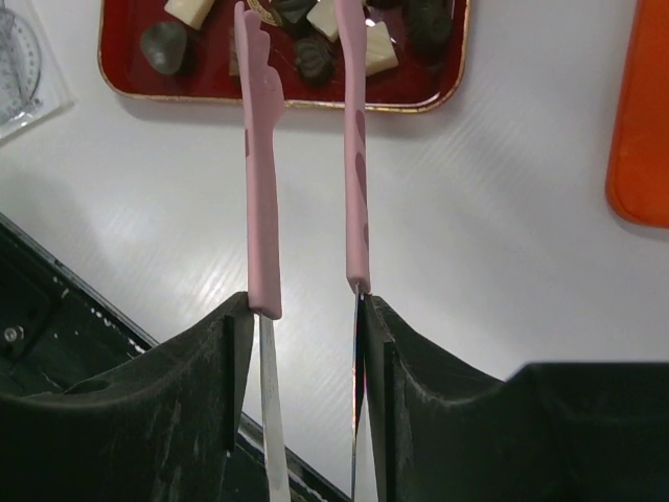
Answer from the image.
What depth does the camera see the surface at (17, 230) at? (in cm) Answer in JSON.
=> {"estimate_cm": 33.0}
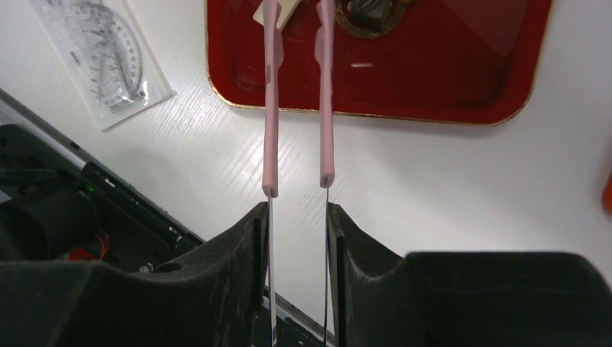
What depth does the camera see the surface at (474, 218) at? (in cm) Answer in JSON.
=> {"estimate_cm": 26.9}
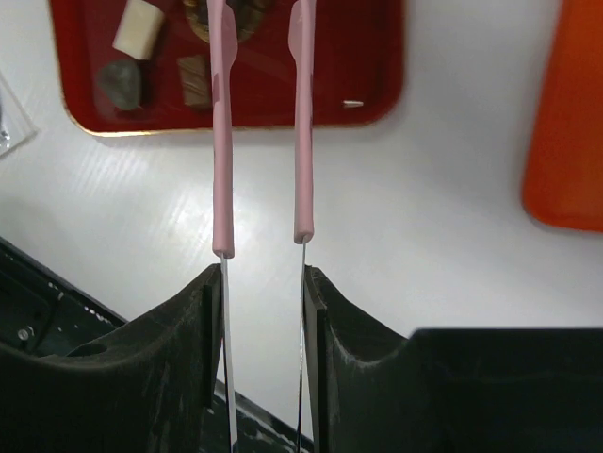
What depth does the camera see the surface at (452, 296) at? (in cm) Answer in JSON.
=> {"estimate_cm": 31.1}
